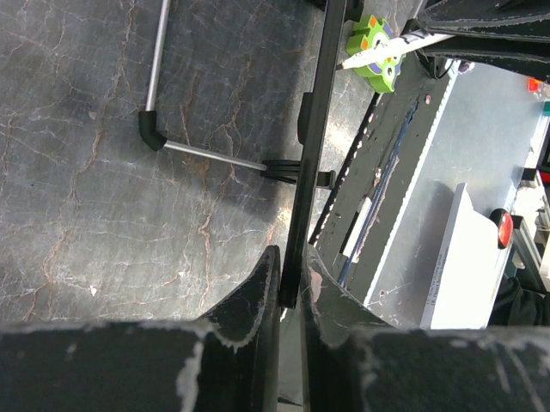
* **the spot at (113, 169) camera depth:** 23 cm.
* **extra camera distance the spot at (16, 178) compared to the spot at (271, 257):** 8 cm.
* **depth reading for the spot at (180, 112):** 25 cm.
* **sensor-to-spot at (72, 31) distance:** 21 cm.
